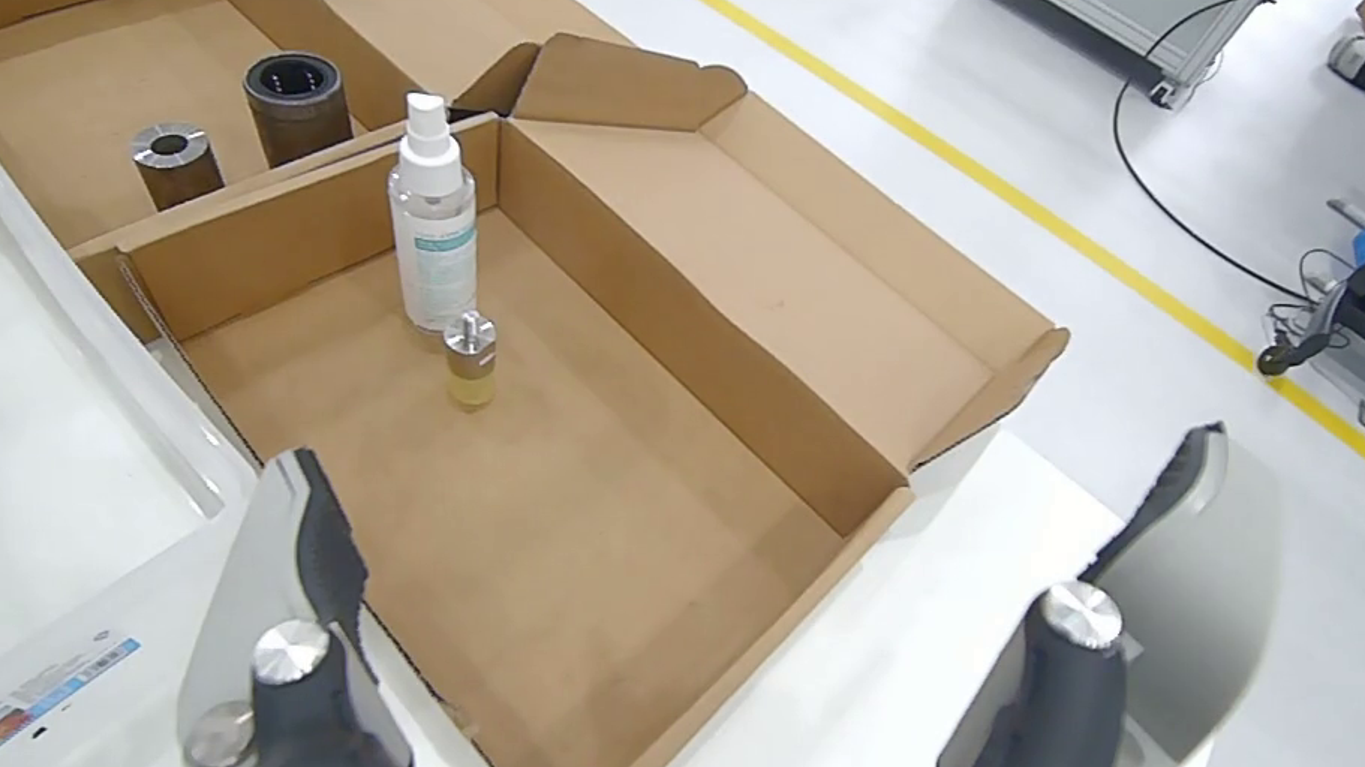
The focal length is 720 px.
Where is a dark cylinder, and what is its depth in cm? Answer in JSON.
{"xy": [297, 104], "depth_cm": 39.0}
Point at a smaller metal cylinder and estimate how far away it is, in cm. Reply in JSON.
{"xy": [176, 165], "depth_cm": 37.1}
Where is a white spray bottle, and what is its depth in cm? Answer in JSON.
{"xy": [432, 213], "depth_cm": 34.2}
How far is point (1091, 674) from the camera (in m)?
0.077
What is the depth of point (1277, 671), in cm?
122.2
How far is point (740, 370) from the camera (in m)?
0.397
